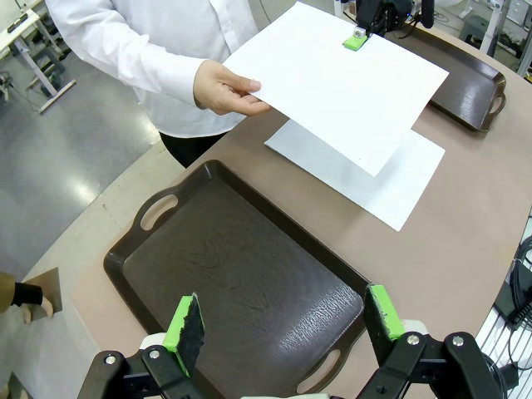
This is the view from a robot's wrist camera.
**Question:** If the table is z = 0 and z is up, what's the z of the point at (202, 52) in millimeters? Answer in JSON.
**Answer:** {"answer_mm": 118}

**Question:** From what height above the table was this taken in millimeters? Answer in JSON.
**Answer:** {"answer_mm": 461}

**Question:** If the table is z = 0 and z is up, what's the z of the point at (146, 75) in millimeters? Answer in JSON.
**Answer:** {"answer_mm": 194}

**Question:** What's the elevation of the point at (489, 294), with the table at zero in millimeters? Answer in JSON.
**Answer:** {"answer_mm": 0}

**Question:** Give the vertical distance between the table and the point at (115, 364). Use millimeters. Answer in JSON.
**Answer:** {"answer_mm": 373}

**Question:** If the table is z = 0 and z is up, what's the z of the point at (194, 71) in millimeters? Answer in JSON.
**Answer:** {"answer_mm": 202}

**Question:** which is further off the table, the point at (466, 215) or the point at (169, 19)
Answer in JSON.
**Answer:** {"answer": "point at (169, 19)"}

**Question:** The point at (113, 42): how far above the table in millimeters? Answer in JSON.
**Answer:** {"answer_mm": 244}

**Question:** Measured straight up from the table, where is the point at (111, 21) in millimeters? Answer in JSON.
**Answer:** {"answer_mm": 268}

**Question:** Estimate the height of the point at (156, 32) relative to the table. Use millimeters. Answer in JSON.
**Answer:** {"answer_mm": 203}

